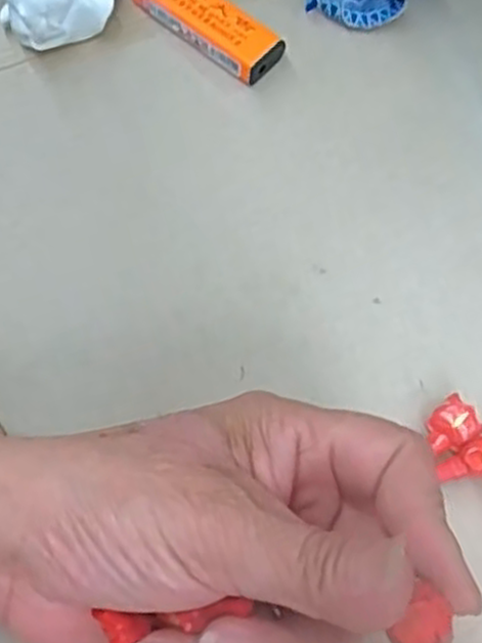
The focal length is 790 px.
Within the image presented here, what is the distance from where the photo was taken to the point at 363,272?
314 millimetres

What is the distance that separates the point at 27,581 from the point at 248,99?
21.2cm

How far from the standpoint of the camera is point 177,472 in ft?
0.662

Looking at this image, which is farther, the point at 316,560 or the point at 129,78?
the point at 129,78

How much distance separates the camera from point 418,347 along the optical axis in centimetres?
30.9

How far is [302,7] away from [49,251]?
6.14 inches

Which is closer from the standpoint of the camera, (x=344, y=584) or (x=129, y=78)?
(x=344, y=584)

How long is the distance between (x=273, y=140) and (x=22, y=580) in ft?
0.661

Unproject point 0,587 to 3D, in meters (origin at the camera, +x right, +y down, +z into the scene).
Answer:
(-0.064, 0.071, 0.211)

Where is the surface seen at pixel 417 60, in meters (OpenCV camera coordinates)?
(0.077, -0.114, 0.348)

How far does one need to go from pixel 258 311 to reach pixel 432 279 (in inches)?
2.85

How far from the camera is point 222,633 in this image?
0.205 m

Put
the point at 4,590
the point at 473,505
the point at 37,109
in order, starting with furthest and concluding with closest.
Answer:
1. the point at 37,109
2. the point at 473,505
3. the point at 4,590

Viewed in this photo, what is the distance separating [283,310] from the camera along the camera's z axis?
30.4 cm

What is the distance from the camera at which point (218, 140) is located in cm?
32.5

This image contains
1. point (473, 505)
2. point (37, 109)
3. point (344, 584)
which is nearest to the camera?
point (344, 584)

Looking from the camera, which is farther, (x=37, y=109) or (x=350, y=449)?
(x=37, y=109)

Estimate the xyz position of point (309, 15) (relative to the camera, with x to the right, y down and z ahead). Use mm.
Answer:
(30, -134, 347)

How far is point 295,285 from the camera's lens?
308 millimetres

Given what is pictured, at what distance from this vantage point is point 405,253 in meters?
0.320

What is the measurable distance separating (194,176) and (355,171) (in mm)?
67

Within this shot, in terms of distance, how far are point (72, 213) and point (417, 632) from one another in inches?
7.75

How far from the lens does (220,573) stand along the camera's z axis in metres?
0.195
